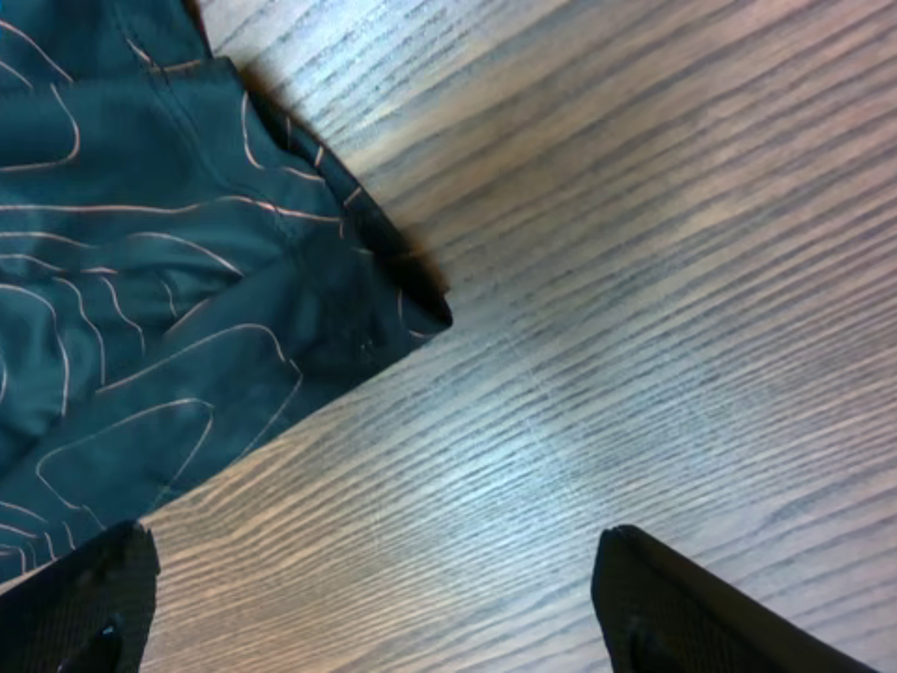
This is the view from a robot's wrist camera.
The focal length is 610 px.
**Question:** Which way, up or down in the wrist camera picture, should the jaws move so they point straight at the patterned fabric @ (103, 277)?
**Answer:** up

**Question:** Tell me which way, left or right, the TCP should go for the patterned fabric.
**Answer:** left

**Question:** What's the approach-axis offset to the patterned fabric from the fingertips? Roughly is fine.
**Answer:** 10 centimeters

